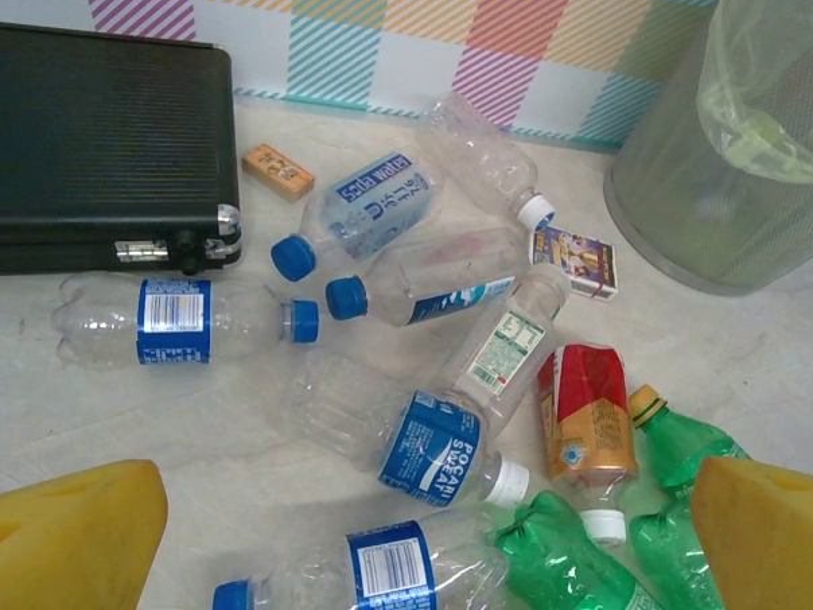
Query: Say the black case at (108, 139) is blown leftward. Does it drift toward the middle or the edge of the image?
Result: The edge.
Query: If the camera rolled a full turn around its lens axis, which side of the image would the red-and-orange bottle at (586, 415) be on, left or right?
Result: Right.
